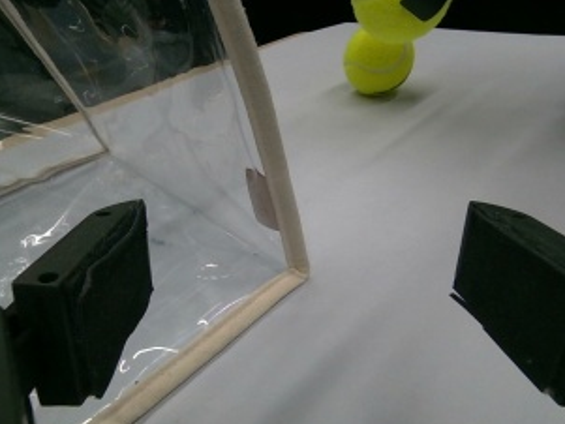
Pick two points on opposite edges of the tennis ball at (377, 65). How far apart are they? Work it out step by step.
Actual size ≈ 6.3 cm
Endpoints: (343, 56), (408, 74)
Size in the image = √((408 − 343)² + (74 − 56)²) = 67 px
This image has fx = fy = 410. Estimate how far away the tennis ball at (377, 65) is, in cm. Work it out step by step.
Depth = focal length × actual size ÷ size in the image = 410 × 6.3 ÷ 67 = 38.6 cm
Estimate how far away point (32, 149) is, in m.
0.38
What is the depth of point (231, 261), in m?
0.23
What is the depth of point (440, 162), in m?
0.30
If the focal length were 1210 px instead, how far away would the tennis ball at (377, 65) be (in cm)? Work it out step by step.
Depth = focal length × actual size ÷ size in the image = 1210 × 6.3 ÷ 67 = 113.8 cm
